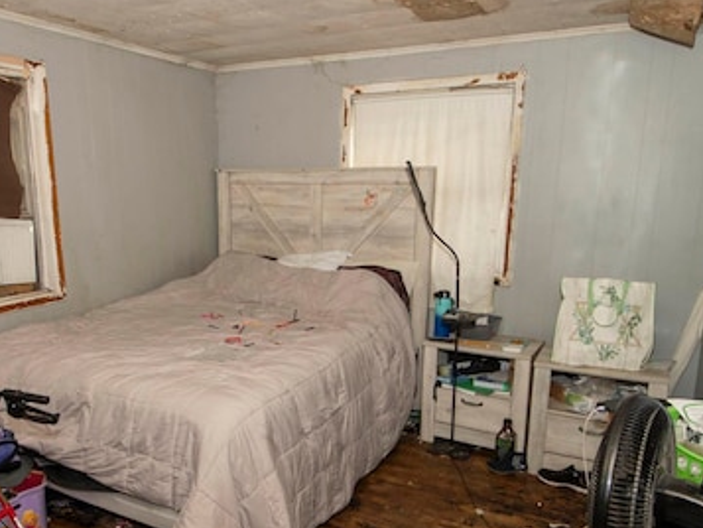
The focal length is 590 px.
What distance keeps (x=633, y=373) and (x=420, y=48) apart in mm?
2249

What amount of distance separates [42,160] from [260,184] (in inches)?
57.2

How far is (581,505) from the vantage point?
111 inches

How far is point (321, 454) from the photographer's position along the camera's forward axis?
2431 millimetres

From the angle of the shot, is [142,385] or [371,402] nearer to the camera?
[142,385]

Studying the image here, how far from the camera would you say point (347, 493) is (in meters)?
2.64

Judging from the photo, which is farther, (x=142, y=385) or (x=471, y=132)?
(x=471, y=132)

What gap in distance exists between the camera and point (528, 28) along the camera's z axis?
136 inches

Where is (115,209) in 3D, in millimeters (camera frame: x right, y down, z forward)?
(-1464, -326, 3634)

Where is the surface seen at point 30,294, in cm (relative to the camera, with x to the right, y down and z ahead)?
(-176, 17, 314)

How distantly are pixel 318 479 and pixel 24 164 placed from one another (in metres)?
2.26

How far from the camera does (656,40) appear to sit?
3.35 m

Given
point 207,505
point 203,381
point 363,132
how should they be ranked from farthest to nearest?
point 363,132 > point 203,381 > point 207,505

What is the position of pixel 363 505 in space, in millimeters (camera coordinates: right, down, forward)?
(54, 1145, 2722)

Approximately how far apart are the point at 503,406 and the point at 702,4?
6.80ft

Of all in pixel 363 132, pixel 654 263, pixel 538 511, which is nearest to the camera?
pixel 538 511

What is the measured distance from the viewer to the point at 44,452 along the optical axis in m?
2.34

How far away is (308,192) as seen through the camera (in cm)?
403

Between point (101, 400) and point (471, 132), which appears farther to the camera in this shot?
point (471, 132)

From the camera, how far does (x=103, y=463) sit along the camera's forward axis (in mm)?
2253

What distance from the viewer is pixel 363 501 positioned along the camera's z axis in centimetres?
276

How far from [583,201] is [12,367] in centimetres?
311

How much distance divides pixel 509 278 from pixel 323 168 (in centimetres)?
143
